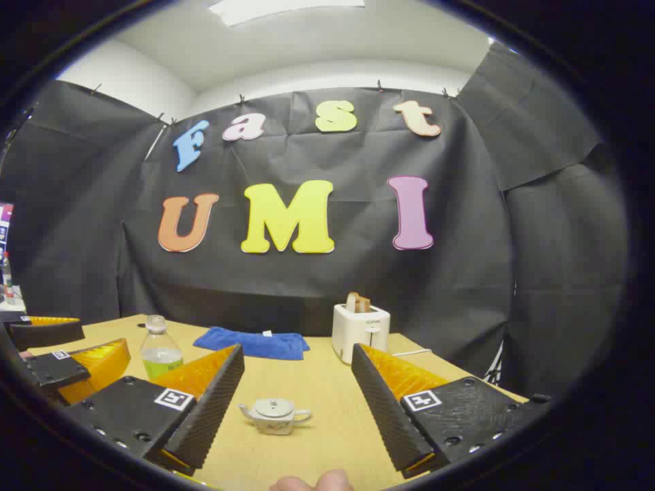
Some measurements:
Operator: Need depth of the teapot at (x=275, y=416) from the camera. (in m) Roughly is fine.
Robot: 0.21 meters from the camera.
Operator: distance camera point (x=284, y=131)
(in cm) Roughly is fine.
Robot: Approximately 99 centimeters.
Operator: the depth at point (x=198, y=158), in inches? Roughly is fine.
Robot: Roughly 40 inches from the viewpoint.
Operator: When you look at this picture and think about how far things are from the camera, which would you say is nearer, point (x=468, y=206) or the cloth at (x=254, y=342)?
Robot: the cloth at (x=254, y=342)
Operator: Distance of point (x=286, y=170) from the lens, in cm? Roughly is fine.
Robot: Maybe 92 centimeters.
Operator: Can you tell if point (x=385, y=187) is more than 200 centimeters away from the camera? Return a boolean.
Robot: False
